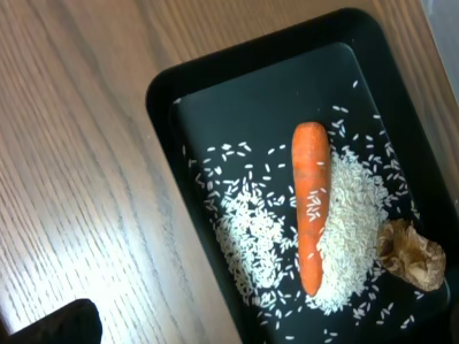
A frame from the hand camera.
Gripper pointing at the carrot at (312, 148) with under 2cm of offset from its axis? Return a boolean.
False
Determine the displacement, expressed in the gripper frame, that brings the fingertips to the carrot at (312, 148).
Right: 2.7cm, then down: 3.1cm, then forward: 20.2cm.
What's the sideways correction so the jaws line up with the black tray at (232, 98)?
Left: 3.7cm.
